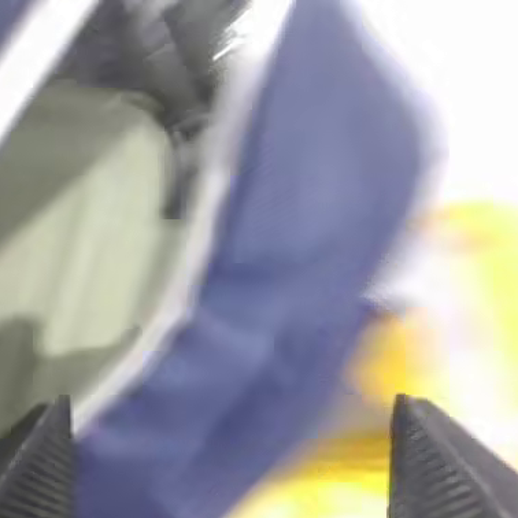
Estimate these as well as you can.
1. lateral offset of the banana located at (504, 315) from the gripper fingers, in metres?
It's 0.086 metres to the right.
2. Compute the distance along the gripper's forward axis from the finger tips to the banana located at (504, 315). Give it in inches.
Around 3.3 inches to go.
